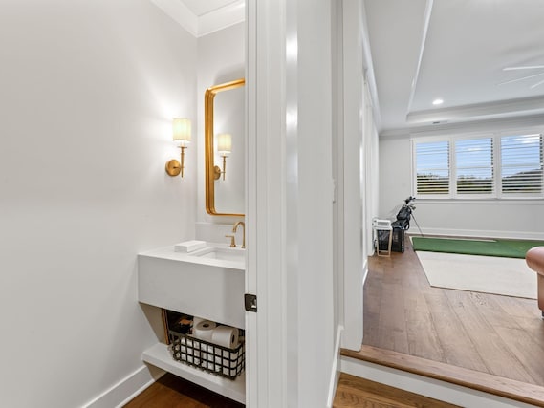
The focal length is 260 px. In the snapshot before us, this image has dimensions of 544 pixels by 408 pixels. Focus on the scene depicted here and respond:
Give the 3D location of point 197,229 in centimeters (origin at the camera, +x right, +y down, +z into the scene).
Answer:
(-61, 21, 211)

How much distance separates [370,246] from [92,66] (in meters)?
4.02

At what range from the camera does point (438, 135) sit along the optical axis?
6.01 m

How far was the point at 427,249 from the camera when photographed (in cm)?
449

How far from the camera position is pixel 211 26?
6.68 feet

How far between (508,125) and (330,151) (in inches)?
251

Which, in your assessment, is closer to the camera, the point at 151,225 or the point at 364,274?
the point at 151,225

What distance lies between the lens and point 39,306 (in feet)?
3.82

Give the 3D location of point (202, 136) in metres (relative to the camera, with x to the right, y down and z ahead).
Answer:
(-0.57, -0.55, 2.09)

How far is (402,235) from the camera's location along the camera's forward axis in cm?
445

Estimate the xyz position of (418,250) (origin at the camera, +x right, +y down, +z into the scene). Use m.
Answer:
(2.52, 0.81, 4.48)

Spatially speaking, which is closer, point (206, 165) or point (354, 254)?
point (354, 254)

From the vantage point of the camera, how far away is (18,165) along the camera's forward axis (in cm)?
111

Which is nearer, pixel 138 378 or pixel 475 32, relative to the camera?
pixel 138 378

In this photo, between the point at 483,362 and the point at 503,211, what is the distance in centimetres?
557

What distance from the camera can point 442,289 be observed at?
2694mm

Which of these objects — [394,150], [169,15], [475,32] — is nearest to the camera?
[169,15]

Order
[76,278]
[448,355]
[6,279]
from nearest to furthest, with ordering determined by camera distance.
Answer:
[6,279] → [76,278] → [448,355]

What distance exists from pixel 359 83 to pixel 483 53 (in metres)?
2.87

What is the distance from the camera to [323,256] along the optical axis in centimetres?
118

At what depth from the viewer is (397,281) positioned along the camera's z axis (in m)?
2.95

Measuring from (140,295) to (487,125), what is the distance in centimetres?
717

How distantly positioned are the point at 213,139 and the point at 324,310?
58.8 inches
